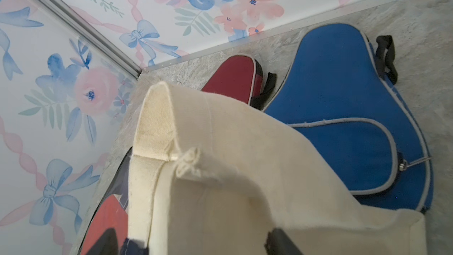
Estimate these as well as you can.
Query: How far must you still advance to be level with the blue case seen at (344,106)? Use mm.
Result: It's 212 millimetres.
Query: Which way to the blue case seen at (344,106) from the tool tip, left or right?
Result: I'm going with right.
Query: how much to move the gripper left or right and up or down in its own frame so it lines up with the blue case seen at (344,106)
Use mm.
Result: It's 181 millimetres right and 51 millimetres down.
